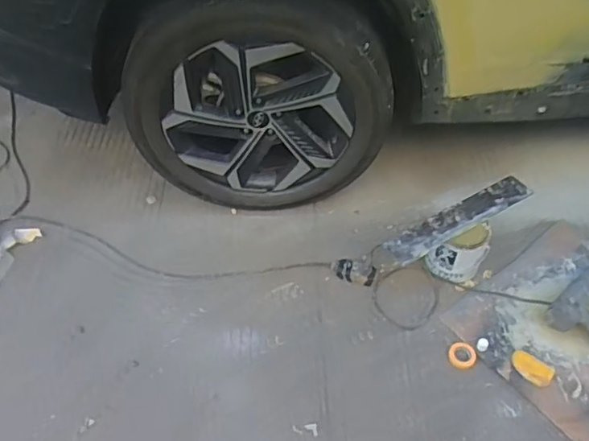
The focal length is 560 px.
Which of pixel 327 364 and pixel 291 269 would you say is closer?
pixel 327 364

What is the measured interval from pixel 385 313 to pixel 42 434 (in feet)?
2.91

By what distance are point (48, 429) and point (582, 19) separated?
60.08 inches

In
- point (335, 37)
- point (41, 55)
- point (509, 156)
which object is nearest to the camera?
point (335, 37)

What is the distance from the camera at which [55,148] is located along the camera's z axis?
6.288ft

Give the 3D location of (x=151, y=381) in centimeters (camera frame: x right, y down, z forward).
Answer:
(-35.3, 39.7, 138.4)

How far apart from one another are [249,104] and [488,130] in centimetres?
77.4

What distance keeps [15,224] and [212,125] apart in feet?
2.33

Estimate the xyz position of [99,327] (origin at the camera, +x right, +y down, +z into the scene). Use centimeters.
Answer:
(-52.2, 28.7, 149.7)

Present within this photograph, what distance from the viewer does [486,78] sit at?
138.2 cm

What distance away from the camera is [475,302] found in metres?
1.51

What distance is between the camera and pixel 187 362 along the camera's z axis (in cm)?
141.2

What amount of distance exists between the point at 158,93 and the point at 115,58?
134 mm

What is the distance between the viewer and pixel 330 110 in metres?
1.46

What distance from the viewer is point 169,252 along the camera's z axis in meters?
1.65

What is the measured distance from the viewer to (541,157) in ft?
6.07

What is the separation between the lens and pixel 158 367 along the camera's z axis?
140.9 cm

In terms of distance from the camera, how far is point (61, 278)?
1593 millimetres

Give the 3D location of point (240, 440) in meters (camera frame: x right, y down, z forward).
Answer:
(-0.123, 0.504, 1.283)

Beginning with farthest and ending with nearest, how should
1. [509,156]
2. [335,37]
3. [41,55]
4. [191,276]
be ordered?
[509,156] → [191,276] → [41,55] → [335,37]

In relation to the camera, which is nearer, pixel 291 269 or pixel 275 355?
pixel 275 355

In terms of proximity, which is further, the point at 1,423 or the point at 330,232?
the point at 330,232

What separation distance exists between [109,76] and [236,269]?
24.49 inches
